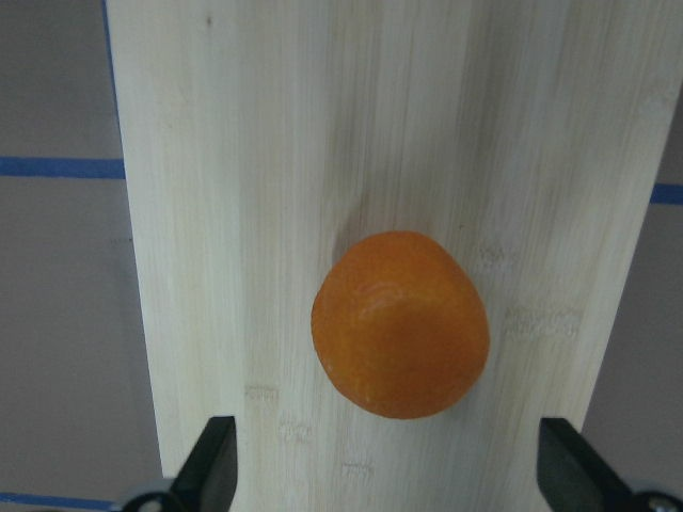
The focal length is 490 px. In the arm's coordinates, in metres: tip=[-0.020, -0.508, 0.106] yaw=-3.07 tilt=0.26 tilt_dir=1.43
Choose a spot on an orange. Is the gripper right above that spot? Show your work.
Orange: pixel (399, 328)
Where the gripper would land: (381, 381)
Error right in the picture ≈ 0.007 m
Error up in the picture ≈ 0.021 m
Picture right, in the arm's axes = (cos(yaw), sin(yaw)) = (cos(-3.07), sin(-3.07)) = (-0.997, -0.072)
Picture up, in the arm's axes = (-sin(yaw), cos(yaw)) = (0.072, -0.997)
Move = error right × picture right + error up × picture up = 0.007 × (-0.997, -0.072) + 0.021 × (0.072, -0.997) = (-0.005, -0.021) m
Goal = tip + move = (-0.020, -0.508) + (-0.005, -0.021) = (-0.025, -0.529) m
Distance to move = √((-0.005)² + (-0.021)²) = 0.022 m
Lined up (within 0.02 m)? 0.022 ≥ 0.02, so no
